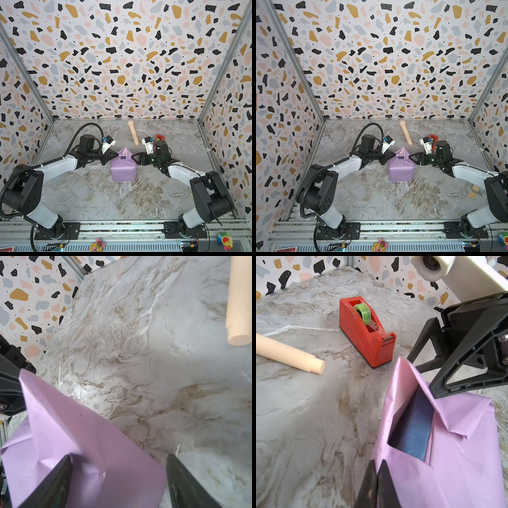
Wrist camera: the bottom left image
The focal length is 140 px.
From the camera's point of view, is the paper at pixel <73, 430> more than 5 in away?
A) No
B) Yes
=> A
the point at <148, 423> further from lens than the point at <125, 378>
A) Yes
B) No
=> B
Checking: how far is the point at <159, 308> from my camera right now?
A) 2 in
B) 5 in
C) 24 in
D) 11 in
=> D
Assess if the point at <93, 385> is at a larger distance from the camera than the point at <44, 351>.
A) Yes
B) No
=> B
